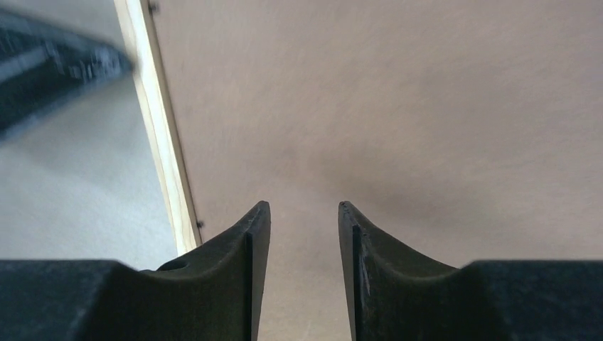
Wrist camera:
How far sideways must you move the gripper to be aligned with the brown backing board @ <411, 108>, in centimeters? 6.2cm to the right to line up with the brown backing board @ <411, 108>.
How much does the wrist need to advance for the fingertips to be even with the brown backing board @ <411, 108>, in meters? 0.061m from the fingertips.
